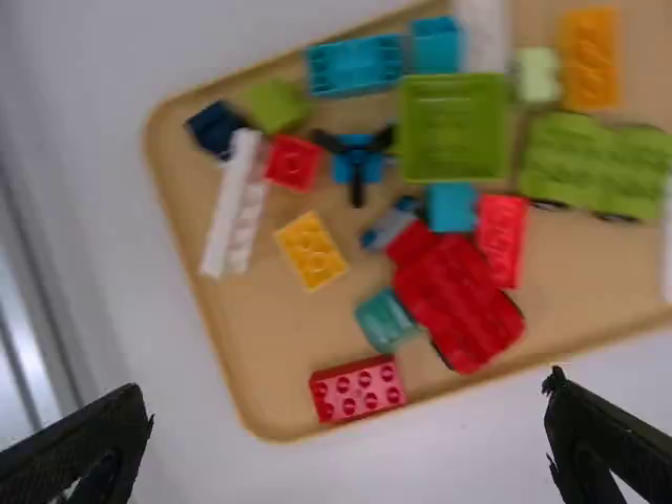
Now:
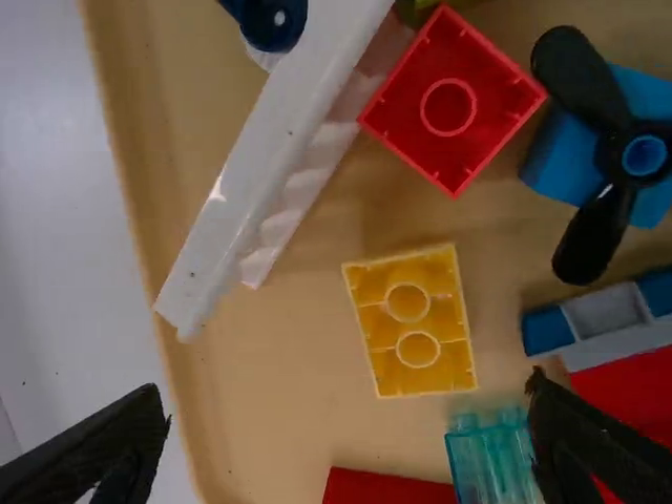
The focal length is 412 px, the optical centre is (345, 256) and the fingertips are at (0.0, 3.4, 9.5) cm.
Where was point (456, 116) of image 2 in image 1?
[296, 165]
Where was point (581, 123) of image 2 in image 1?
[337, 154]
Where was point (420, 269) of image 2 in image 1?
[306, 225]
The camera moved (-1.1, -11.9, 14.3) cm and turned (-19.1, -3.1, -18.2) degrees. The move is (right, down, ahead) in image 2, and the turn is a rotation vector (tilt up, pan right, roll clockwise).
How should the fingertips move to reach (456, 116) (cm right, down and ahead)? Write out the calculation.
Same point in image 1: (296, 165)
Lens distortion: small
Without the rotation = (296, 165) rotated by (19.1, 3.1, 18.2) degrees = (372, -3)
Disparity in y = -3 - 116 = -119 px
Pixels from centre = -3 - 256 = -259 px
Depth = (focal length · move down - pixels from centre · move ahead) / disparity = (412 · (-11.9) - (-259) · 14.3) / (-119) = (-4902.8 - (-3703.7)) / (-119) = -1199.1 / (-119) = 10.1 cm
Right of the camera = (x - centre x) · depth / focal length = (456 - 345) · 10.1 / 412 = 2.7 cm
Down from the camera = (y - centre y) · depth / focal length = (116 - 256) · 10.1 / 412 = -3.4 cm
Offset = (right, down, depth) - fingertips = (2.7, -3.4, 10.1) - (0.0, 3.4, 9.5) = (2.7, -6.8, 0.6) cm
Between the fingers? no
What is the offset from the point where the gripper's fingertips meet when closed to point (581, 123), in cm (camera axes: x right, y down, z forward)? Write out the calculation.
Same point in image 1: (337, 154)
Lens distortion: small
Without the rotation = (337, 154) rotated by (19.1, 3.1, 18.2) degrees = (421, -2)
Disparity in x = 421 - 581 = -160 px
Pixels from centre = 421 - 345 = 76 px
Depth = (focal length · move right - pixels from centre · move ahead) / disparity = (412 · (-1.1) - 76 · 14.3) / (-160) = (-453.2 - 1086.8) / (-160) = -1540 / (-160) = 9.6 cm
Right of the camera = (x - centre x) · depth / focal length = (581 - 345) · 9.6 / 412 = 5.5 cm
Down from the camera = (y - centre y) · depth / focal length = (123 - 256) · 9.6 / 412 = -3.1 cm
Offset = (right, down, depth) - fingertips = (5.5, -3.1, 9.6) - (0.0, 3.4, 9.5) = (5.5, -6.5, 0.1) cm
Between the fingers? no
